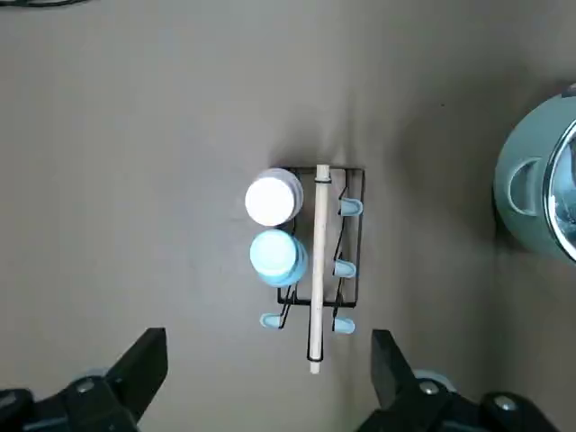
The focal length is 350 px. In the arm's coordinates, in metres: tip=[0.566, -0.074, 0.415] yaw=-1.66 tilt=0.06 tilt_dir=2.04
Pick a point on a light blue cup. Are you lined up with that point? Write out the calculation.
Light blue cup: at (279, 256)
Where the gripper would land: (302, 211)
Error right in the image ~ -0.022 m
Error up in the image ~ -0.034 m
Image right, in the arm's axes = (cos(yaw), sin(yaw)) = (cos(-1.66), sin(-1.66)) = (-0.089, -0.996)
Image up, in the arm's axes = (-sin(yaw), cos(yaw)) = (0.996, -0.089)
Move = error right * image right + error up * image up = -0.022 * (-0.089, -0.996) + (-0.034) * (0.996, -0.089) = (-0.032, 0.025) m
Target = tip + move = (0.566, -0.074) + (-0.032, 0.025) = (0.534, -0.049) m
Distance to move = sqrt((-0.032)**2 + 0.025**2) = 0.041 m
Lined up (within 0.02 m)? 0.041 >= 0.02, so no
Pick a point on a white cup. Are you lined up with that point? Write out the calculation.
White cup: at (274, 195)
Where the gripper would land: (302, 211)
Error right in the image ~ -0.026 m
Error up in the image ~ 0.040 m
Image right, in the arm's axes = (cos(yaw), sin(yaw)) = (cos(-1.66), sin(-1.66)) = (-0.089, -0.996)
Image up, in the arm's axes = (-sin(yaw), cos(yaw)) = (0.996, -0.089)
Move = error right * image right + error up * image up = -0.026 * (-0.089, -0.996) + 0.040 * (0.996, -0.089) = (0.042, 0.022) m
Target = tip + move = (0.566, -0.074) + (0.042, 0.022) = (0.608, -0.052) m
Distance to move = sqrt(0.042**2 + 0.022**2) = 0.047 m
Lined up (within 0.02 m)? 0.047 >= 0.02, so no
